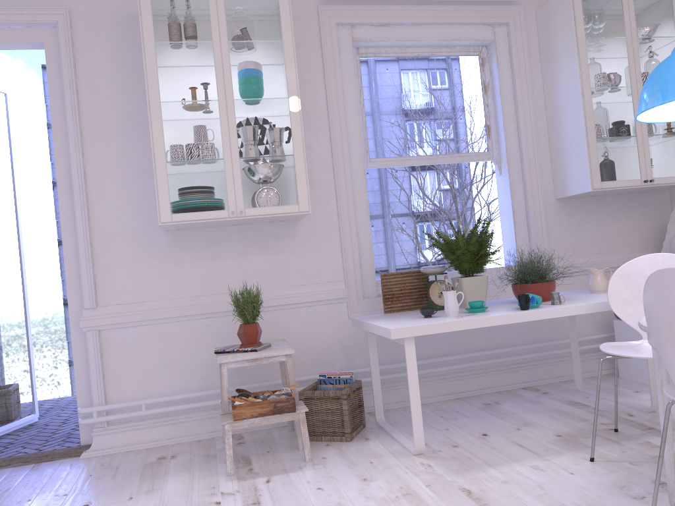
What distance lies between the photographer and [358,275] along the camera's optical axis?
12.2ft

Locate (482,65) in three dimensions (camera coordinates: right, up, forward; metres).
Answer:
(1.02, 1.32, 4.12)

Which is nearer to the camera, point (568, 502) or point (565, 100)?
point (568, 502)

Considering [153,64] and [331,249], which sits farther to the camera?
[331,249]

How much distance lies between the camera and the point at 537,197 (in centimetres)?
402

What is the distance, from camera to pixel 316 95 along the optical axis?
12.1 ft

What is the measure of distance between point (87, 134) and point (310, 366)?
75.1 inches

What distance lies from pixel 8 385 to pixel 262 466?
2.21m

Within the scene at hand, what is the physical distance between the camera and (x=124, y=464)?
3069 millimetres

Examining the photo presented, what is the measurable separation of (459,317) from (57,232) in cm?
515

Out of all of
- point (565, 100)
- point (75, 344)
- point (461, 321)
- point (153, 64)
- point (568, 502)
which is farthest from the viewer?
point (565, 100)

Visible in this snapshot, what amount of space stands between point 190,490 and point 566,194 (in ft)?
9.66

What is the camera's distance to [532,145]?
4.02 metres

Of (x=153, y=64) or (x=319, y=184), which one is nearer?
(x=153, y=64)

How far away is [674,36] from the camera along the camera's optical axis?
3852 millimetres

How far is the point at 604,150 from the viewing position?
3701 mm

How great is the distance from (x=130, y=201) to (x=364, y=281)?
1.51 meters

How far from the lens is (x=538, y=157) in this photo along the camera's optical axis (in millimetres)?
4019

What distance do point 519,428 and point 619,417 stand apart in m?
0.53

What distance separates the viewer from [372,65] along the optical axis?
3.95 metres

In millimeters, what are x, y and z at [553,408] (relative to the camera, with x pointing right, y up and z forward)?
(1224, -884, 3315)

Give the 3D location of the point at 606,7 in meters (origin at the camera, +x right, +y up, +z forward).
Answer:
(1.72, 1.57, 3.74)

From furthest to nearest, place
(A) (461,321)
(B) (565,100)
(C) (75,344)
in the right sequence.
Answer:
(B) (565,100), (C) (75,344), (A) (461,321)
